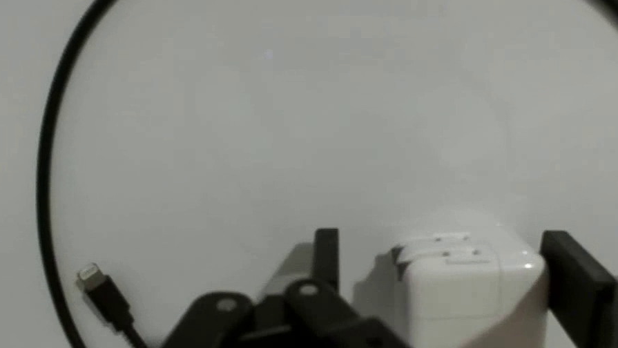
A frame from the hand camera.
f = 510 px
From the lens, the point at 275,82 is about 162 mm away.
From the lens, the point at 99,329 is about 185 mm away.
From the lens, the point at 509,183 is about 166 mm away.
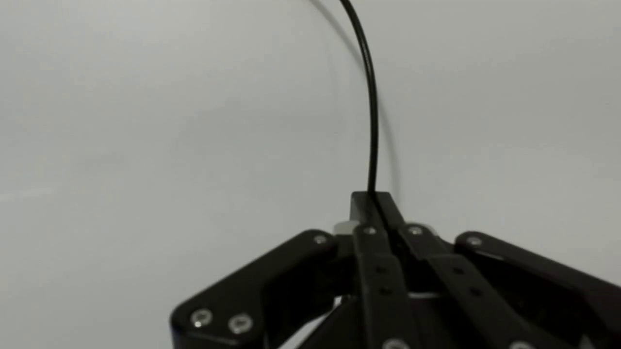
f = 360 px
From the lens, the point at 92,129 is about 197 mm away.
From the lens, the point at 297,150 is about 212 mm away.
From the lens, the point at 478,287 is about 91 mm away.
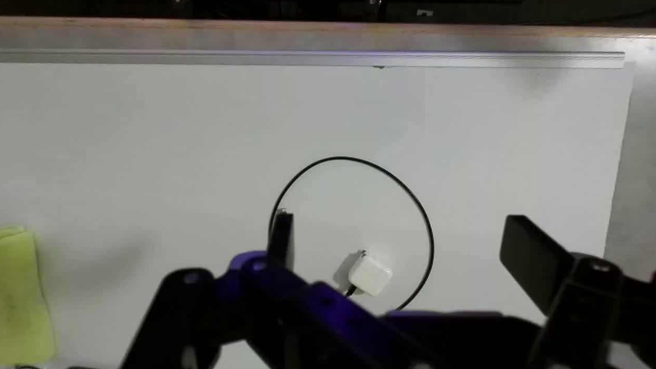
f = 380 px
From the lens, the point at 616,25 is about 449 mm away.
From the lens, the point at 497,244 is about 500 mm away.
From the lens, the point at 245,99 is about 495 mm away.
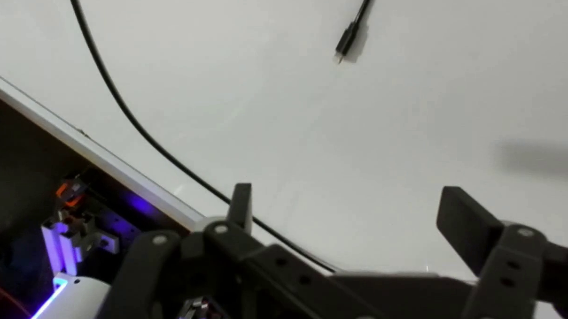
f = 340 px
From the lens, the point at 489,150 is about 236 mm away.
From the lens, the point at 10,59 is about 317 mm away.
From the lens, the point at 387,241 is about 307 mm away.
